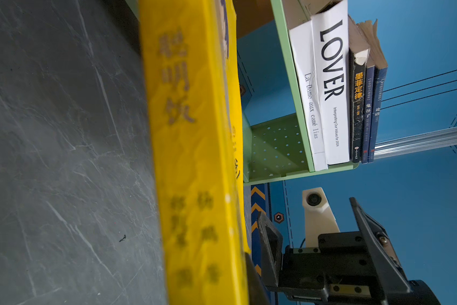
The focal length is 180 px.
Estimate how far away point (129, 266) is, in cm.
27.2
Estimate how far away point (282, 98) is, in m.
0.603
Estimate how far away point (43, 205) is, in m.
0.200
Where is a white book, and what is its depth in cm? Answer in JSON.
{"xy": [329, 22], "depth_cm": 20.2}
